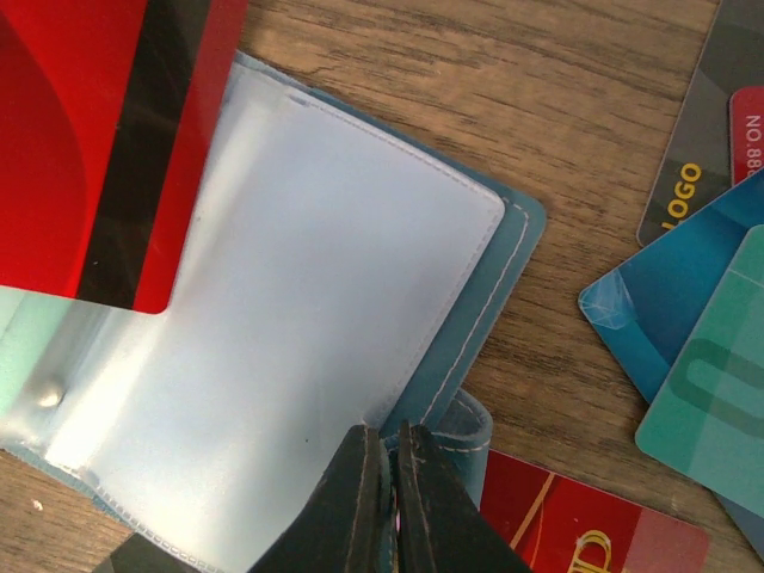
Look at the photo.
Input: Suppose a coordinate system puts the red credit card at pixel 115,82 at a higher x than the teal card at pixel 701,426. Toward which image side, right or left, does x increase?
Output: left
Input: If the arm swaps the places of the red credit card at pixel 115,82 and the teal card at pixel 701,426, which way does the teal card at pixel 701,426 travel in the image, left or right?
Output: left
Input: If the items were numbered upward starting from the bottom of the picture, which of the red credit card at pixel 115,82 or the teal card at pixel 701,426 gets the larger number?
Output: the red credit card
